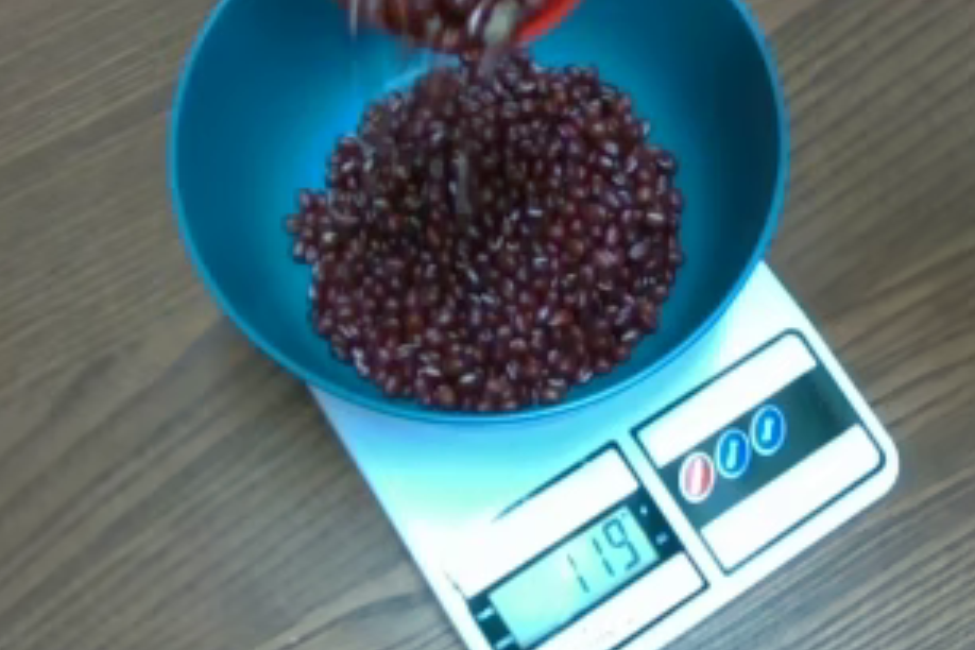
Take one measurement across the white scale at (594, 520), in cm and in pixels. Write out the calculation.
Actual size ≈ 15.1 cm
Edges: (420, 568), (807, 322)
Size in the image = √((807 − 420)² + (568 − 322)²) = 459 px
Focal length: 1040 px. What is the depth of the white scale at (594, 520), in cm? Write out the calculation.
Distance from the camera = focal length × actual size ÷ size in the image = 1040 × 15.1 ÷ 459 = 34.2 cm
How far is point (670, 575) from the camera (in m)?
0.328
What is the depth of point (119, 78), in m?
0.404
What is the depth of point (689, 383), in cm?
34.2
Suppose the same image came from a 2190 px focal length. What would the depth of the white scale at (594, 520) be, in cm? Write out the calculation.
Distance from the camera = focal length × actual size ÷ size in the image = 2190 × 15.1 ÷ 459 = 72.0 cm
